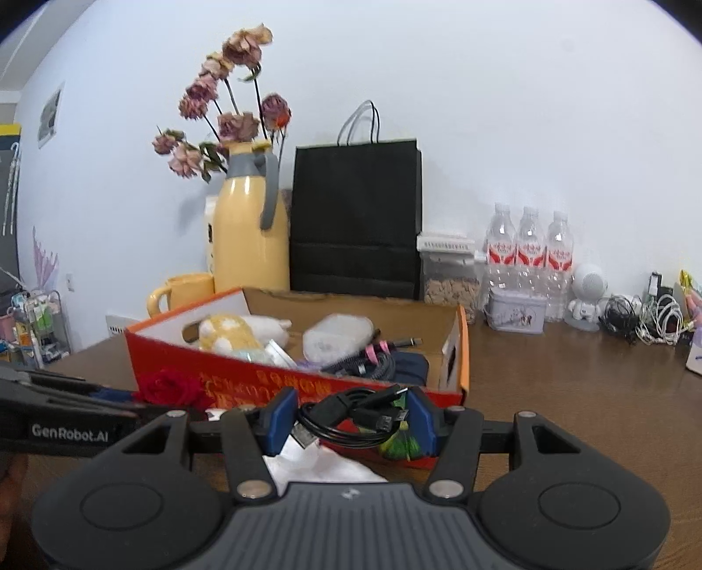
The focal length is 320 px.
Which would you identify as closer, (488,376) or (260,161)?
(488,376)

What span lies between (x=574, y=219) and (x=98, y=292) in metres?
1.629

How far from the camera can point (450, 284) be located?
1.783 ft

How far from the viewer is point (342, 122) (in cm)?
64.0

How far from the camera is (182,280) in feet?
1.865

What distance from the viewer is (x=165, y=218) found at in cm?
86.2

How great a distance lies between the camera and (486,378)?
1.177 feet

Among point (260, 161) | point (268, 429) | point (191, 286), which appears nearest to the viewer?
point (268, 429)

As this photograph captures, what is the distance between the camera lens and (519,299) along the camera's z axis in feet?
1.665

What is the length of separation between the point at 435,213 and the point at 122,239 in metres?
1.057

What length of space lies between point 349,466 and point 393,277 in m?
0.423

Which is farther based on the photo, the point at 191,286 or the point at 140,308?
the point at 140,308

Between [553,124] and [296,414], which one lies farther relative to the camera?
[553,124]

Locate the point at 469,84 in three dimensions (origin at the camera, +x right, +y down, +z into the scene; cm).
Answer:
(25.1, -49.7, 53.3)

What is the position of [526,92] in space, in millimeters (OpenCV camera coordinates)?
(373, -480, 498)

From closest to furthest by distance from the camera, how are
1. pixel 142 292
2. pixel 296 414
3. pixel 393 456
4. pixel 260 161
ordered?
1. pixel 296 414
2. pixel 393 456
3. pixel 260 161
4. pixel 142 292

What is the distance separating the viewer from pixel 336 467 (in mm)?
206

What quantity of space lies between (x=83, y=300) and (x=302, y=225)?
126.4 cm

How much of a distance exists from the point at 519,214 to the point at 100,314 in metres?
1.532

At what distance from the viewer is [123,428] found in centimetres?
9.7

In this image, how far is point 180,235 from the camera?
856mm

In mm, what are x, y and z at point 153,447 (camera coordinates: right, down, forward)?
(-54, 36, 72)

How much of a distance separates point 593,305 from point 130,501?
0.730 m
